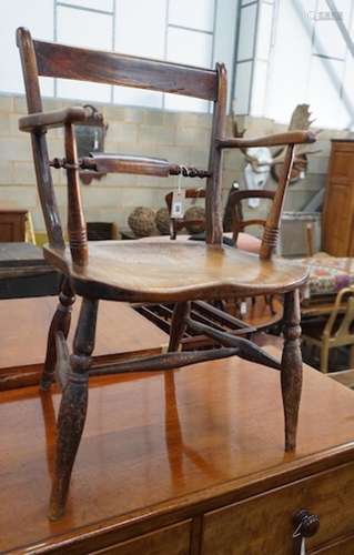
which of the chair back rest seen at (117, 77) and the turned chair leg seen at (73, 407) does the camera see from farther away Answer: the chair back rest
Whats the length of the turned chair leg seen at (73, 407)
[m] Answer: 0.38 m
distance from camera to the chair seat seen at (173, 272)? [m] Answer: 1.51 m
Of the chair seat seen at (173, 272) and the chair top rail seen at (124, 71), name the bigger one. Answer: the chair seat
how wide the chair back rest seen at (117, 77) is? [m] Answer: 0.44 m
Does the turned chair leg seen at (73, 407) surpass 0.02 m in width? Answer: yes
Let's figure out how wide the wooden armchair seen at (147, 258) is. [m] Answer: 0.63 m
